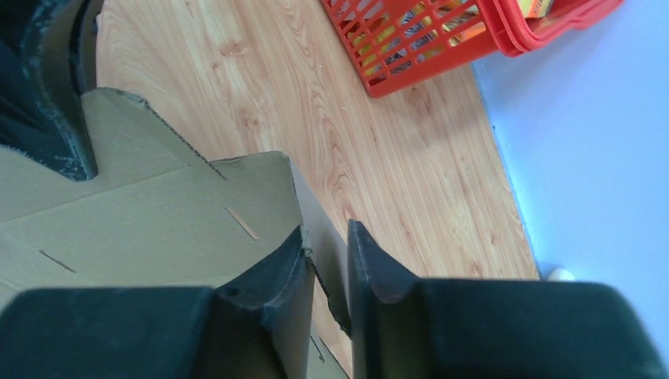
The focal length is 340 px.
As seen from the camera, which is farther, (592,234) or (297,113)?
(592,234)

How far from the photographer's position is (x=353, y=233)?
0.122 meters

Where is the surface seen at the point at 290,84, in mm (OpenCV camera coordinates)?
(-52, -132, 433)

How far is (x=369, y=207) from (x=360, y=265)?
37.8cm

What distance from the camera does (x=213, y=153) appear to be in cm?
37.7

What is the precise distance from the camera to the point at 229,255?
20.0 centimetres

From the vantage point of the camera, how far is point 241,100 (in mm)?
400

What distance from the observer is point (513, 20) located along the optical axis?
0.881ft

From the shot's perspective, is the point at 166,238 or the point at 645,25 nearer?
the point at 166,238

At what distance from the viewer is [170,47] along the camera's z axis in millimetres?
370

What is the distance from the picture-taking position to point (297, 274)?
0.284 feet

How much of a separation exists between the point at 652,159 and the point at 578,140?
9.2 centimetres

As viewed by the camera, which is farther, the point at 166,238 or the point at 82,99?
the point at 166,238

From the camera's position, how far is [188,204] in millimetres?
168

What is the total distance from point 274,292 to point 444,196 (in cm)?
50.4

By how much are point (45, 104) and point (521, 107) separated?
0.646 metres

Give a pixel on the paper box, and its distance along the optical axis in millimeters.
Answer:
(158, 213), 178 millimeters

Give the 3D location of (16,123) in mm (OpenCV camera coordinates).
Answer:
(-120, -24, 128)
